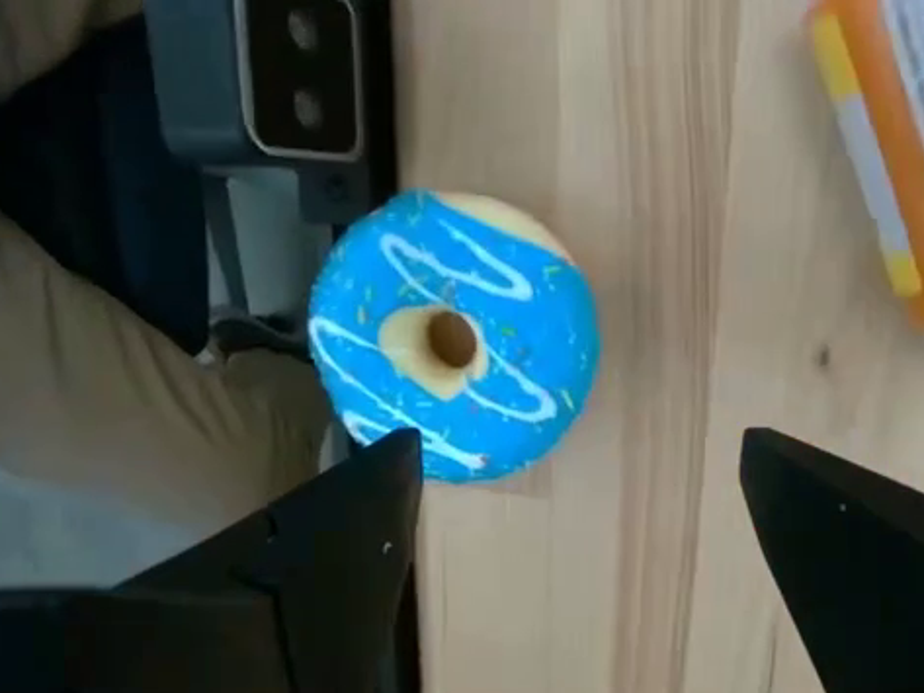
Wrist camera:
To get to the orange bottle at 921,59, must the blue-iced donut at 452,325 move right or left in the picture? Return JSON. -> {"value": "right"}
With a forward move of 2 centimetres, do the fingertips end up beyond where they'd be level with the orange bottle at 921,59? Return JSON. -> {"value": false}
As seen in this image, should the gripper go up or down to move toward the orange bottle at 921,59? Return JSON. -> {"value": "up"}
Image question: is the blue-iced donut at 452,325 up or down from the orange bottle at 921,59? Return JSON. -> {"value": "down"}
